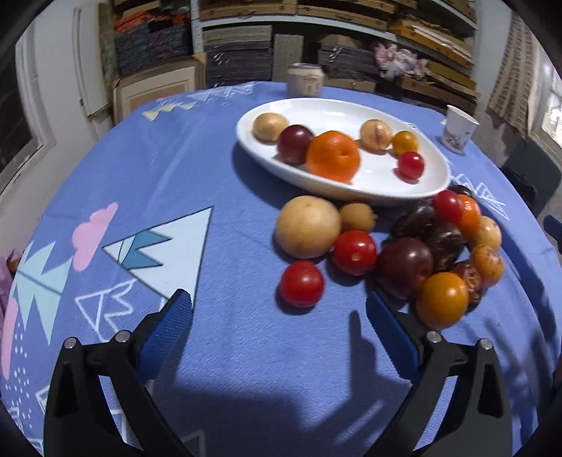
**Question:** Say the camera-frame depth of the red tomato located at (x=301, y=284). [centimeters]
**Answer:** 11.3 cm

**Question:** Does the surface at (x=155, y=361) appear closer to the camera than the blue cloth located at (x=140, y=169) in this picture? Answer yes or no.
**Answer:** yes

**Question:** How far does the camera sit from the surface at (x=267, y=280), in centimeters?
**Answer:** 13.9 cm

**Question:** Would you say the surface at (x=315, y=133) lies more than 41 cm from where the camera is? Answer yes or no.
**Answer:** no

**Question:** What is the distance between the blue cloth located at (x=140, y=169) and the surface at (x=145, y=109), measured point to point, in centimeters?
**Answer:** 30.0 cm

